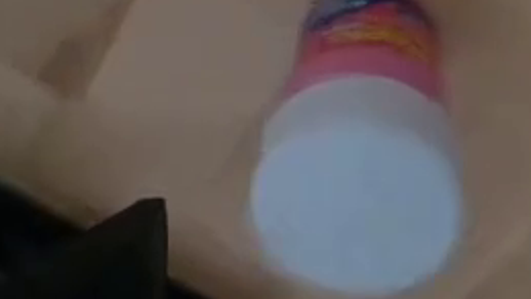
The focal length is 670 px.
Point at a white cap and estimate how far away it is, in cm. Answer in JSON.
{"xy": [355, 195], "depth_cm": 11.9}
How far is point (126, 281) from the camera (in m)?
0.086
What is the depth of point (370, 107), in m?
0.117
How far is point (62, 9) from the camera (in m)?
0.191
